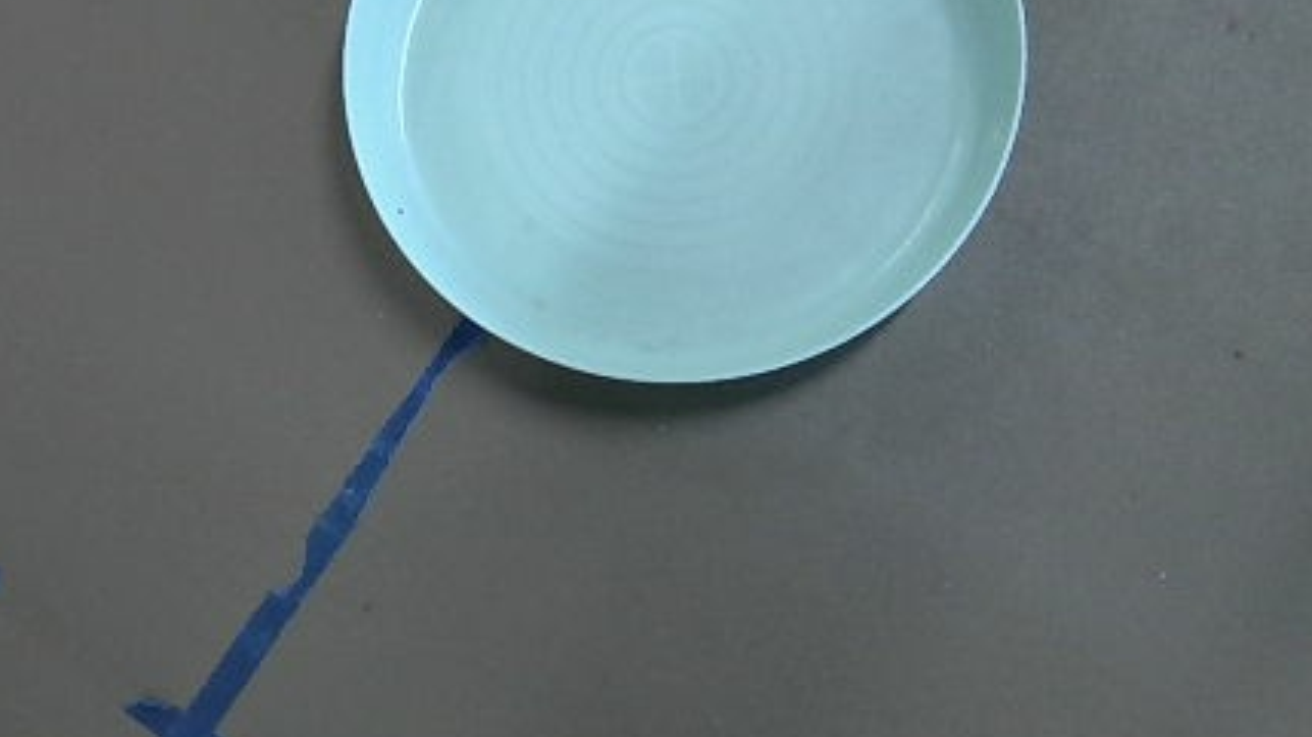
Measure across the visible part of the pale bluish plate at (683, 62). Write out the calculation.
True span ≈ 18.8 cm
Opposite edges: (344, 62), (1022, 62)
Apparent span = 1022 - 344 = 678 px
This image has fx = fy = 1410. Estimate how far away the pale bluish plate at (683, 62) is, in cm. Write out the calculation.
Depth = focal length * true span / apparent span = 1410 * 18.8 / 678 = 39.1 cm
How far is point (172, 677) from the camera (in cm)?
39.3
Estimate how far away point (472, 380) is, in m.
0.398
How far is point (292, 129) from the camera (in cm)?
41.8
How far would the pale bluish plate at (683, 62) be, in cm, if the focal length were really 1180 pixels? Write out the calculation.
Depth = focal length * true span / apparent span = 1180 * 18.8 / 678 = 32.7 cm
